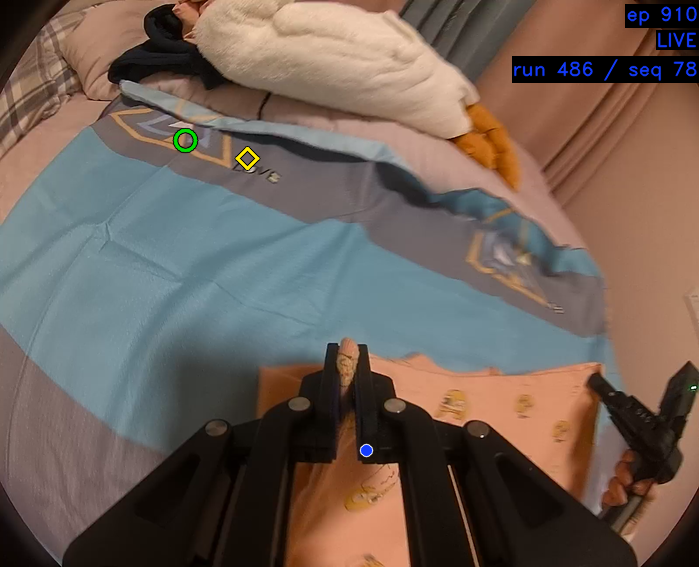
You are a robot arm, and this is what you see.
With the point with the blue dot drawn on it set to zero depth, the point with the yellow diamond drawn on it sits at 9.4 in.
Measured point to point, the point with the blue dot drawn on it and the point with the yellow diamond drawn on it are 13.5 in apart.
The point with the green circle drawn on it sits 10.8 in from the camera.
